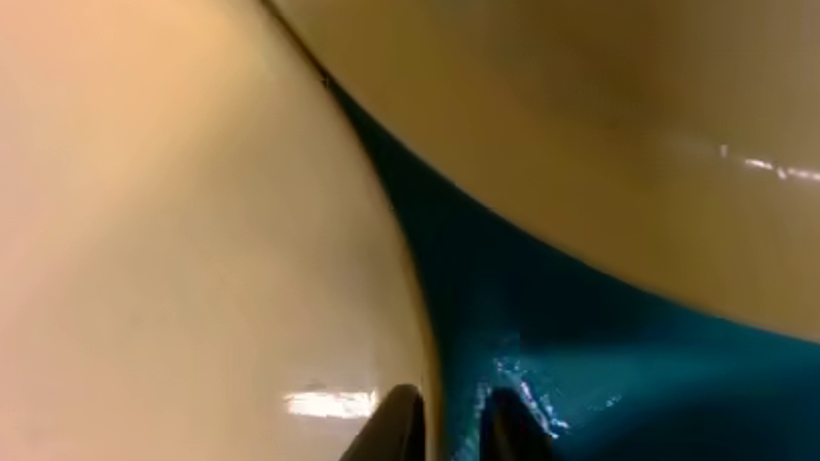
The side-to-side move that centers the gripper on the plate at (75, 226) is 7 cm to the left.
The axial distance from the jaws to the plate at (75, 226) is 3 cm.
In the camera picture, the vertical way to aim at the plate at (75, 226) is up.
